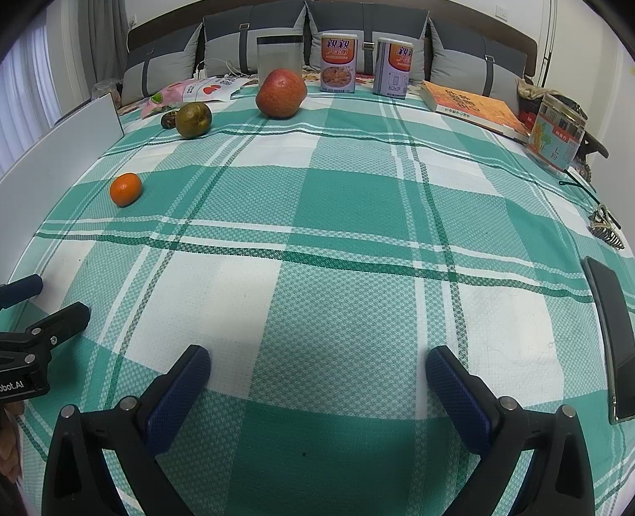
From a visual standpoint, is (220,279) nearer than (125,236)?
Yes

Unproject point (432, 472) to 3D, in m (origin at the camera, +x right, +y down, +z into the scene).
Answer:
(0.048, 0.088, 0.069)

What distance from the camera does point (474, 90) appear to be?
0.857 metres

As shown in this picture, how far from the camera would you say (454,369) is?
81mm

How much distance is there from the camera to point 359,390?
0.097 metres

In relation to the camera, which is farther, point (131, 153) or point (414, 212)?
point (131, 153)

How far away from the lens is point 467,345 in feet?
0.350

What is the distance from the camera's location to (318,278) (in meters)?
0.134

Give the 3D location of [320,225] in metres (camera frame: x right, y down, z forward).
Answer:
(0.002, -0.020, 0.159)

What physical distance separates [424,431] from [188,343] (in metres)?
0.116

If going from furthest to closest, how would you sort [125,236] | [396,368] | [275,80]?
[275,80] → [125,236] → [396,368]

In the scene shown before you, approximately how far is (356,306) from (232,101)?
422mm

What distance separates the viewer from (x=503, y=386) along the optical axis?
9.0 centimetres

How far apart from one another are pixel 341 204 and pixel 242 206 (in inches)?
2.74

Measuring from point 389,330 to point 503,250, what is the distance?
4.43 inches

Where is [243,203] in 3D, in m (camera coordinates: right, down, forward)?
(-0.052, -0.039, 0.174)

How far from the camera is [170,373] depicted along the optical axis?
76mm

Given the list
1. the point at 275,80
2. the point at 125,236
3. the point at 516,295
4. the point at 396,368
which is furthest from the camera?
the point at 275,80

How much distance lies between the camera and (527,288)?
12.7 cm

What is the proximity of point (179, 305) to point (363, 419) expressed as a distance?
10.7 centimetres

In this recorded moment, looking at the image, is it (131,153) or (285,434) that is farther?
(131,153)

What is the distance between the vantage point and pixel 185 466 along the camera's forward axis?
6.9cm
